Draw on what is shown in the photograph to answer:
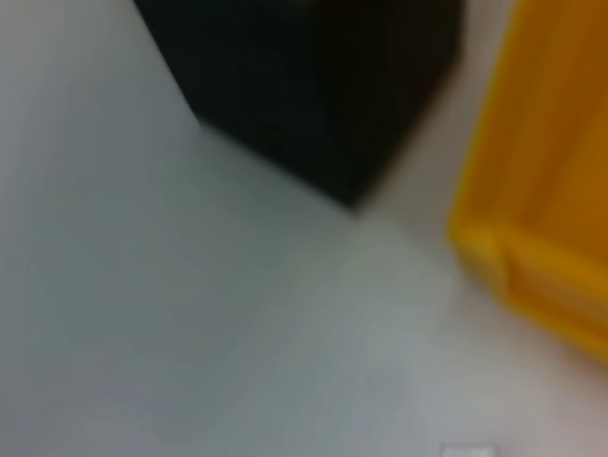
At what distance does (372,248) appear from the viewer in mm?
267

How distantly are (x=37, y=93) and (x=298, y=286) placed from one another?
5.16 inches

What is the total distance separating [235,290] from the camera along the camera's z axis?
26.7cm

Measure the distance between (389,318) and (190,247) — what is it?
7.5 centimetres

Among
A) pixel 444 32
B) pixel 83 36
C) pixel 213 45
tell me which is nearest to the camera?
pixel 213 45

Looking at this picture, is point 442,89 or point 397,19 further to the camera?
point 442,89

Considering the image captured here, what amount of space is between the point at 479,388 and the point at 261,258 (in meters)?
0.085

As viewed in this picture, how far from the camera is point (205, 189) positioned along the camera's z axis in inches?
11.03

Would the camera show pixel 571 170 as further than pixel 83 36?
No

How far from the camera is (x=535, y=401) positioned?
0.242 metres

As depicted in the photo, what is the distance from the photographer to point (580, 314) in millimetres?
221

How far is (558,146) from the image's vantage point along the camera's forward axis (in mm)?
250

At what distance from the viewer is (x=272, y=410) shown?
0.251m

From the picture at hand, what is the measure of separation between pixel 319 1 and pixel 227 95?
75 mm

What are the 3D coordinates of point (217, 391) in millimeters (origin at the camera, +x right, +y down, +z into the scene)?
(-29, 54, 255)

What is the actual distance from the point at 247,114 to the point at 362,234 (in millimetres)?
58

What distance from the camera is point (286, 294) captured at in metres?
0.264

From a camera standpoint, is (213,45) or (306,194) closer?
(213,45)

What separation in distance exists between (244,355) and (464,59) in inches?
5.32

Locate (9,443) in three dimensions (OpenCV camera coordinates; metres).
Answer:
(-0.099, 0.072, 0.257)

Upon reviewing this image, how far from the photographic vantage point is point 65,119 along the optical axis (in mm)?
298

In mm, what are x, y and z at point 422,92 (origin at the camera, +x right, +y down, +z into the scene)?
(41, -46, 268)

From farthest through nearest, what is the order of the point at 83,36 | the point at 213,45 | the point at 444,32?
1. the point at 83,36
2. the point at 444,32
3. the point at 213,45
